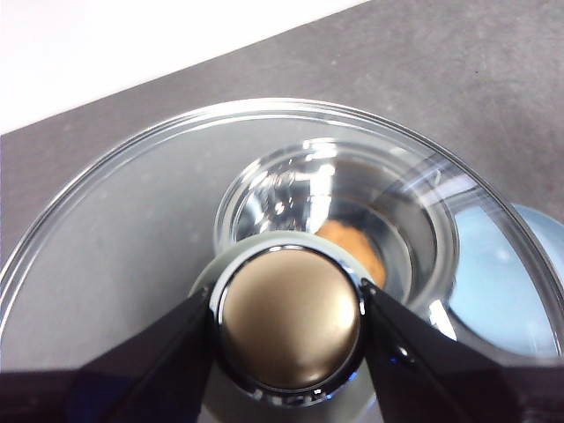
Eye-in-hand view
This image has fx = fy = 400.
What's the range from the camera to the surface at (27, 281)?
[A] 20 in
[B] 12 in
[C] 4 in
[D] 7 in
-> D
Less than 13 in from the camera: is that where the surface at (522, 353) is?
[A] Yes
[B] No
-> B
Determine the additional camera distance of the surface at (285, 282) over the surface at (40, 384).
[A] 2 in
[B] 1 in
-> A
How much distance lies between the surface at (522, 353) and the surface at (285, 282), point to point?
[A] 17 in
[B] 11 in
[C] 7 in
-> A
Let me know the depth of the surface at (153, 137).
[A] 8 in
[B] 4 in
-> A
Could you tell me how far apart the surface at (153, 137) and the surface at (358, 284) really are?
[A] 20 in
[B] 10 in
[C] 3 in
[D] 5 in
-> D
